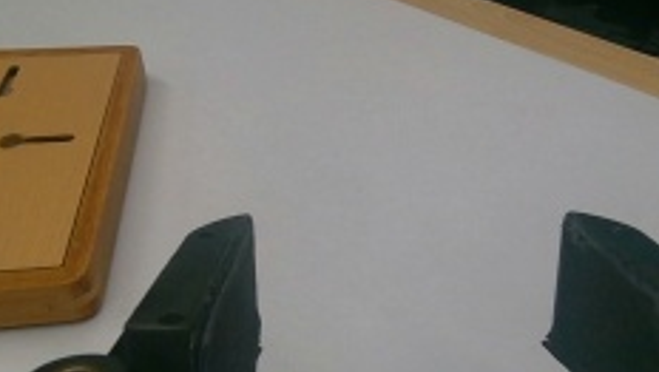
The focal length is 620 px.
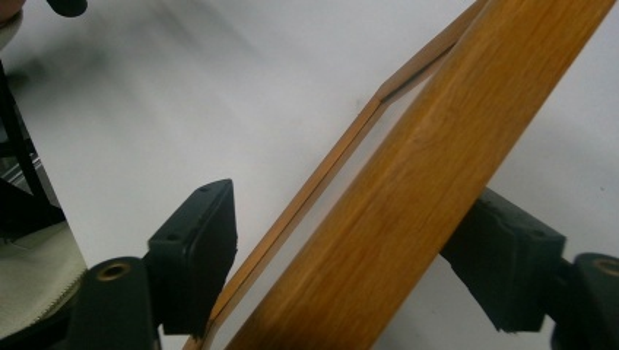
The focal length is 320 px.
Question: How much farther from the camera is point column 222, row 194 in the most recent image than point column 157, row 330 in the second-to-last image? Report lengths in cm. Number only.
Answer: 2.1

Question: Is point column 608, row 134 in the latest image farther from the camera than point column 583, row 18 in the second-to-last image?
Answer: No.

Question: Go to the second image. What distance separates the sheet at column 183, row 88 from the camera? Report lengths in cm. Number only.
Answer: 23.3

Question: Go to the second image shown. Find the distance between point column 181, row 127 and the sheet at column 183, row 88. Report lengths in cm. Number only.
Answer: 3.2

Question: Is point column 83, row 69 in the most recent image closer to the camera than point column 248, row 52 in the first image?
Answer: Yes.

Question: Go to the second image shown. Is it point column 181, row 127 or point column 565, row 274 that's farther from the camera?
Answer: point column 181, row 127

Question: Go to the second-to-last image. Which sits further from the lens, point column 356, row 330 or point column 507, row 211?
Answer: point column 507, row 211

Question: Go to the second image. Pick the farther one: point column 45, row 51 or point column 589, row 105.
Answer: point column 45, row 51

